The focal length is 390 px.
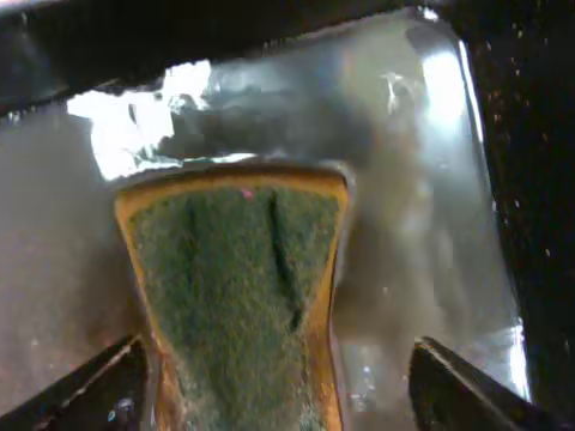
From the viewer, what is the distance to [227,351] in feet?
0.273

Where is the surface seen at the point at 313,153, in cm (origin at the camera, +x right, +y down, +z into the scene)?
(0.7, -1.6, 10.4)

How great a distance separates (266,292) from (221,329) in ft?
0.041

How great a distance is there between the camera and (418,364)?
0.296 ft

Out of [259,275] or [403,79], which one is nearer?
[259,275]

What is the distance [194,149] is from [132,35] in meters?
0.030

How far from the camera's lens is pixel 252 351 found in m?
0.083

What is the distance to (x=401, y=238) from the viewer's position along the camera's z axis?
0.111 metres

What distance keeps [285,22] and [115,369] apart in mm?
86

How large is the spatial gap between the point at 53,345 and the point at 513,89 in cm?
13.4

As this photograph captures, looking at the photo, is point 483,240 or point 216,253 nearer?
point 216,253

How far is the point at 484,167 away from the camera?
108 millimetres

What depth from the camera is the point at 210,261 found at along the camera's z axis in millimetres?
81

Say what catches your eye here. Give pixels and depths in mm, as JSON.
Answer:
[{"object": "black tray", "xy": [568, 180], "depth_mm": 89}]

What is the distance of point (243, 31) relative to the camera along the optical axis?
0.091 m

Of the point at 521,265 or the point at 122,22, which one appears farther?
the point at 521,265

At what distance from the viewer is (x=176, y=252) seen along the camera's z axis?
0.264 feet

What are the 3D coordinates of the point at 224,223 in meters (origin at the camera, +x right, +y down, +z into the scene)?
(-0.013, 0.002, 0.080)
